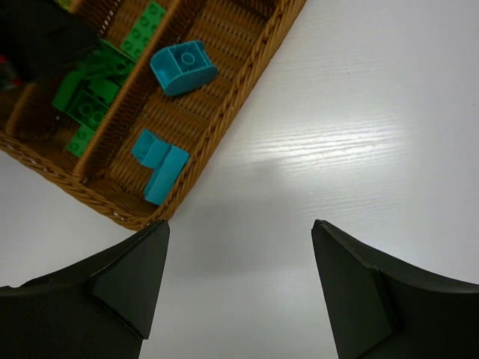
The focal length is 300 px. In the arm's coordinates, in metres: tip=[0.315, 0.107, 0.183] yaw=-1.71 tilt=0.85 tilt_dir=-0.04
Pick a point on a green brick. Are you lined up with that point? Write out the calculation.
Green brick: at (84, 134)
Spot straight below the gripper: (261, 200)
Gap right in the picture ≈ -0.199 m
Gap up in the picture ≈ 0.077 m
Picture right, in the arm's axes = (cos(yaw), sin(yaw)) = (cos(-1.71), sin(-1.71)) = (-0.139, -0.990)
Picture up, in the arm's axes = (-sin(yaw), cos(yaw)) = (0.990, -0.139)
Move = gap right × picture right + gap up × picture up = -0.199 × (-0.139, -0.990) + 0.077 × (0.990, -0.139) = (0.104, 0.186) m
Target = tip + move = (0.315, 0.107) + (0.104, 0.186) = (0.419, 0.293) m
Length of the move = √(0.104² + 0.186²) = 0.213 m
Lined up (within 0.02 m)? 0.213 ≥ 0.02, so no
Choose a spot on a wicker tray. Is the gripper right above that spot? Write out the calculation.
Wicker tray: at (242, 33)
Spot straight below the gripper: (261, 200)
Gap right in the picture ≈ -0.018 m
Gap up in the picture ≈ 0.188 m
Picture right, in the arm's axes = (cos(yaw), sin(yaw)) = (cos(-1.71), sin(-1.71)) = (-0.139, -0.990)
Picture up, in the arm's axes = (-sin(yaw), cos(yaw)) = (0.990, -0.139)
Move = gap right × picture right + gap up × picture up = -0.018 × (-0.139, -0.990) + 0.188 × (0.990, -0.139) = (0.189, -0.008) m
Target = tip + move = (0.315, 0.107) + (0.189, -0.008) = (0.504, 0.099) m
Length of the move = √(0.189² + (-0.008)²) = 0.189 m
Lined up (within 0.02 m)? 0.189 ≥ 0.02, so no
